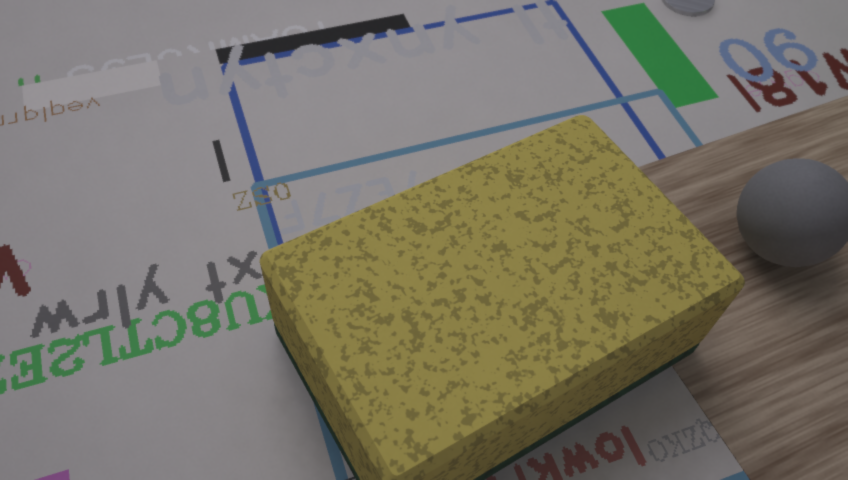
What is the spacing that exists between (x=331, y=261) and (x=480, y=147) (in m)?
0.09

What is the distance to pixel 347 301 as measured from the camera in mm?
168

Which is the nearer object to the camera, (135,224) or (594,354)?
(594,354)

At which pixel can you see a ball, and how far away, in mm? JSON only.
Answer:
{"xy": [795, 212], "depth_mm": 204}

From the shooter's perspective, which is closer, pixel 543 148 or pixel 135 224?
pixel 543 148

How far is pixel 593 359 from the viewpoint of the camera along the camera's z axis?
163 millimetres

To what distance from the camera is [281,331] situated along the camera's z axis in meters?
0.19

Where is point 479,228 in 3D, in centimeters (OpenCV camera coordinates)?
(1.3, -0.3, 18.2)

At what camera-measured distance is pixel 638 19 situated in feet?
0.95

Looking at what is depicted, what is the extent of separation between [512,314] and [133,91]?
0.524 ft

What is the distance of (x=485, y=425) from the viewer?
0.504 feet

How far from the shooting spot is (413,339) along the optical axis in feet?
0.54

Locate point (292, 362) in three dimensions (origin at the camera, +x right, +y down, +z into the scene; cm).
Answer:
(-3.4, 3.2, 19.7)

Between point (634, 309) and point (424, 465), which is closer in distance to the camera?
point (424, 465)

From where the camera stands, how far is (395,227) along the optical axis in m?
0.18

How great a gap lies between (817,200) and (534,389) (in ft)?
0.34

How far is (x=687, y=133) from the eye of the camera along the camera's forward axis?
0.26 metres

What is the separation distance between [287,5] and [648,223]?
0.549 ft
